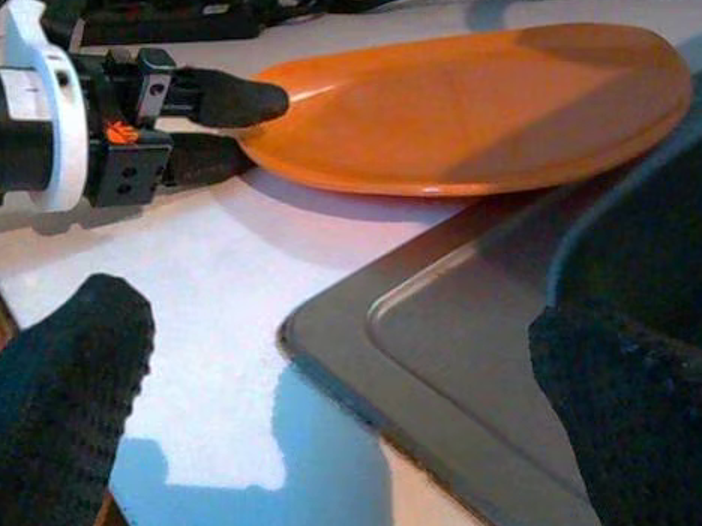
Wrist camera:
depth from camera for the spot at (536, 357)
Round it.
4 inches
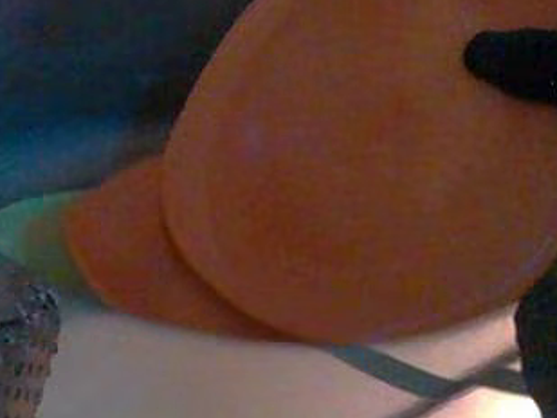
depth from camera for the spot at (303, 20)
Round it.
15 inches
